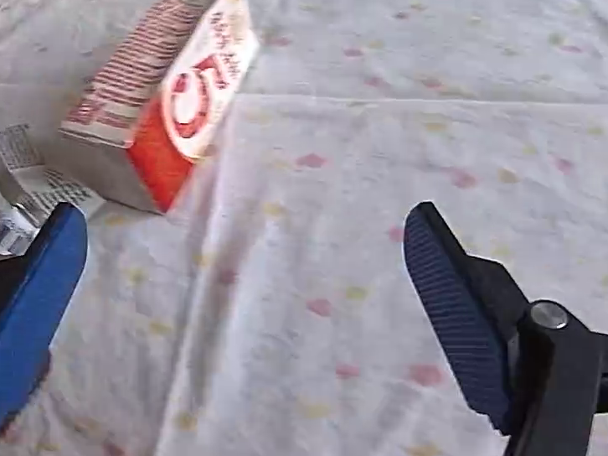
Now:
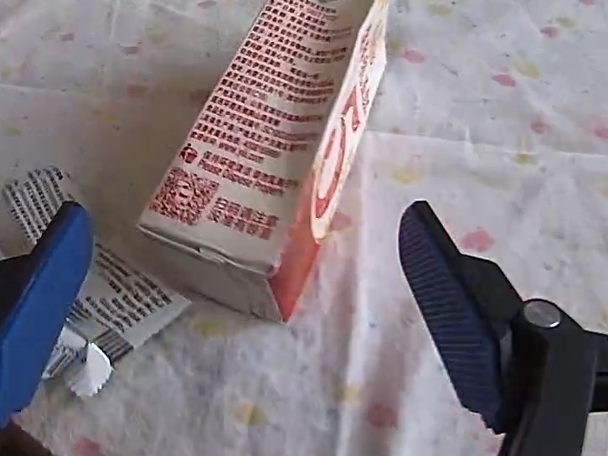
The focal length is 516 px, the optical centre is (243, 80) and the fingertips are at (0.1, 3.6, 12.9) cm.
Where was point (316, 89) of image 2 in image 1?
[173, 51]
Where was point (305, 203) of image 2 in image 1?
[156, 113]
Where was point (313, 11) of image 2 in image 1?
[184, 6]
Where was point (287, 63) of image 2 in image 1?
[160, 38]
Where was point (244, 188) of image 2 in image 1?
[119, 105]
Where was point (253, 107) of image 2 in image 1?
[133, 63]
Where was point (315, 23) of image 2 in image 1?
[184, 14]
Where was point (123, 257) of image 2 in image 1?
[62, 172]
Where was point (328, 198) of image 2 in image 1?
[193, 128]
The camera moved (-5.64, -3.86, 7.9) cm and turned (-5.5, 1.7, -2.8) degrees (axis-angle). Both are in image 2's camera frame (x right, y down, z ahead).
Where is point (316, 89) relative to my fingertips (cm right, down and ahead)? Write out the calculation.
Match in image 1: (173, 51)
Lens distortion: small
With the camera's turn undone = (173, 51) rotated by (5.5, -1.7, 2.8) degrees = (159, -3)
Shift in x = 159 - 316 = -157 px
Pixels from centre = 159 - 243 = -84 px
Depth = (focal length * move right - pixels from centre * move ahead) / shift = (516 * (-5.64) - (-84) * 7.9) / (-157) = (-2910.24 - (-663.6)) / (-157) = -2246.64 / (-157) = 14.3 cm
Right of the camera = (x - centre x) * depth / focal length = (316 - 243) * 14.3 / 516 = 2.0 cm
Down from the camera = (y - centre y) * depth / focal length = (89 - 80) * 14.3 / 516 = 0.2 cm
From the fingertips = (right, down, depth) - fingertips = (2.0, 0.2, 14.3) - (0.1, 3.6, 12.9) = (1.9, -3.4, 1.4) cm
Between the fingers? no
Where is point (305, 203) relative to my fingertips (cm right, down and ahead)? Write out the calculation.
Match in image 1: (156, 113)
Lens distortion: small
With the camera's turn undone = (156, 113) rotated by (5.5, -1.7, 2.8) degrees = (140, 59)
Shift in x = 140 - 305 = -165 px
Pixels from centre = 140 - 243 = -103 px
Depth = (focal length * move right - pixels from centre * move ahead) / shift = (516 * (-5.64) - (-103) * 7.9) / (-165) = (-2910.24 - (-813.7)) / (-165) = -2096.54 / (-165) = 12.7 cm
Right of the camera = (x - centre x) * depth / focal length = (305 - 243) * 12.7 / 516 = 1.5 cm
Down from the camera = (y - centre y) * depth / focal length = (203 - 80) * 12.7 / 516 = 3.0 cm
From the fingertips = (right, down, depth) - fingertips = (1.5, 3.0, 12.7) - (0.1, 3.6, 12.9) = (1.4, -0.6, -0.2) cm
Between the fingers? yes
